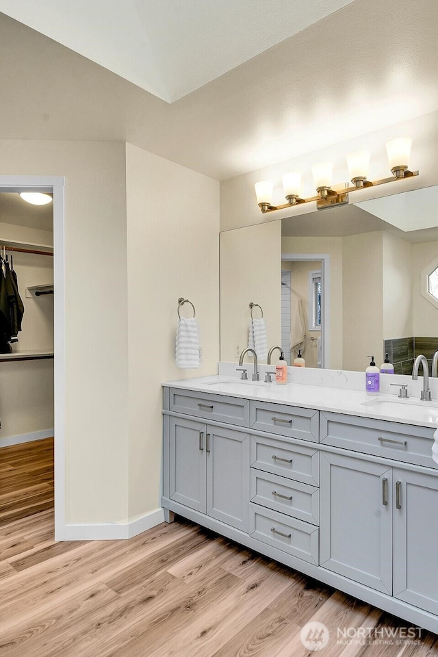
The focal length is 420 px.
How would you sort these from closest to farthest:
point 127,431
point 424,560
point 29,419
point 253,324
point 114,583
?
point 424,560
point 114,583
point 127,431
point 253,324
point 29,419

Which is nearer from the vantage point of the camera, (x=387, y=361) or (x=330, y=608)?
(x=330, y=608)

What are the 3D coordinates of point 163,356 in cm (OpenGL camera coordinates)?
(-36, -19, -274)

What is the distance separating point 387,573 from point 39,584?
64.7 inches

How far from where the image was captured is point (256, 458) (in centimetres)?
223

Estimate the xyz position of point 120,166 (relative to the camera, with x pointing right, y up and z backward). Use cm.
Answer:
(-59, 97, -252)

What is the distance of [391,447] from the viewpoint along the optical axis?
174 cm

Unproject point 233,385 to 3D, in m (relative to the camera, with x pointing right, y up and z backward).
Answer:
(0.09, -0.37, -2.69)

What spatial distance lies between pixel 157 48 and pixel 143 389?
1.81 metres

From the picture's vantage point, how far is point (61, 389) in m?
2.51

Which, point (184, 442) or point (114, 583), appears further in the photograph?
point (184, 442)

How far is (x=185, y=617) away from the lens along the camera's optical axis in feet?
6.03

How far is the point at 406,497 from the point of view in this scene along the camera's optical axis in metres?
1.70

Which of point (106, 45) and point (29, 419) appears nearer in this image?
point (106, 45)

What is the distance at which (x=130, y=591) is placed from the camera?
6.64ft

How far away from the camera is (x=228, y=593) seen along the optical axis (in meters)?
2.01

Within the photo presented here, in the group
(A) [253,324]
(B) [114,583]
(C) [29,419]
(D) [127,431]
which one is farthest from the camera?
(C) [29,419]

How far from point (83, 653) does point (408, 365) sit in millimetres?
1974

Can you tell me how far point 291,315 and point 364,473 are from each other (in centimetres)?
121

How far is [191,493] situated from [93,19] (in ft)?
8.05

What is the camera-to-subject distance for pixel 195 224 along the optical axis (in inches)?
117

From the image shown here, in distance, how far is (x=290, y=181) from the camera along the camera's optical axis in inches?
102

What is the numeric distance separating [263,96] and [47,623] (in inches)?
102
